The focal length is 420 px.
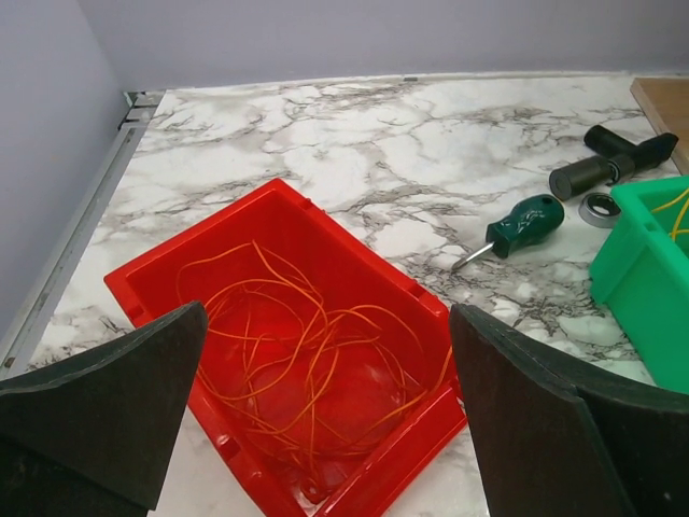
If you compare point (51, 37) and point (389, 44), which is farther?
point (389, 44)

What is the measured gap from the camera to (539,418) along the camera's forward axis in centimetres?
8.3

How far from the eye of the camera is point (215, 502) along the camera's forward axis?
0.23 m

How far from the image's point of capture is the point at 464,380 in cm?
13.4

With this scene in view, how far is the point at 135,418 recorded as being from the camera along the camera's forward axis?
99 mm

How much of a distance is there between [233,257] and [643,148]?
364mm

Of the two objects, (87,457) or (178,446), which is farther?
(178,446)

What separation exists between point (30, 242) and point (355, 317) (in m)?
0.30

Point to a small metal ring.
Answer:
(594,208)

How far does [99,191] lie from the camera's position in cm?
41.6

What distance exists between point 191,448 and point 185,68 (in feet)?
1.49

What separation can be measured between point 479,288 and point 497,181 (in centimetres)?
12.4

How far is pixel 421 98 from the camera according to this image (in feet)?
1.55

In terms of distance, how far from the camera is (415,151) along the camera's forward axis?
1.354 ft

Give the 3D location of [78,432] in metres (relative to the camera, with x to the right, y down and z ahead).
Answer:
(-0.050, 0.031, 0.077)

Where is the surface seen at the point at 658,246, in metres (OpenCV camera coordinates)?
(0.171, -0.010, 0.230)

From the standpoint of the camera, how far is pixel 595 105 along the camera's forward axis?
45.3cm

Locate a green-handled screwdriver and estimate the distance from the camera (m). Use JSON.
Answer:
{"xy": [524, 225], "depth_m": 0.310}
